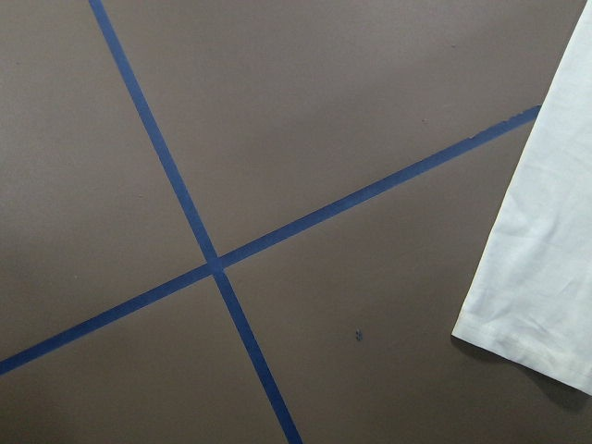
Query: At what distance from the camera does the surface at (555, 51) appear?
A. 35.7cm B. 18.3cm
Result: A
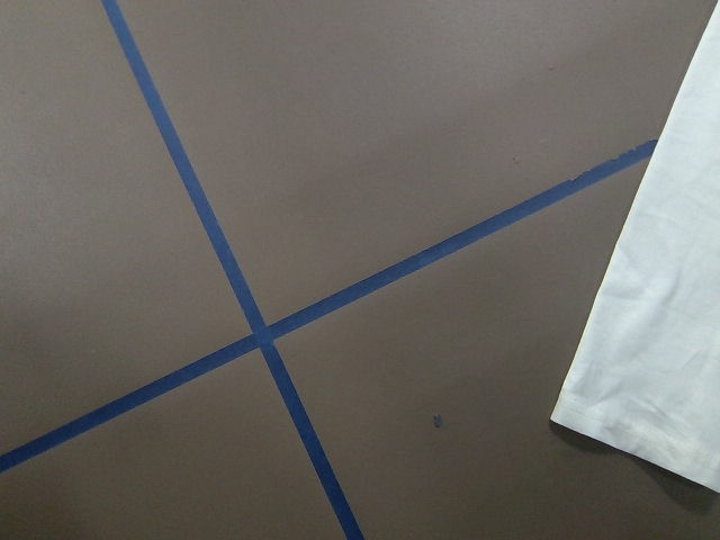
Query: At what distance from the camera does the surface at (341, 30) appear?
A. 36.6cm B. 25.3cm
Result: A
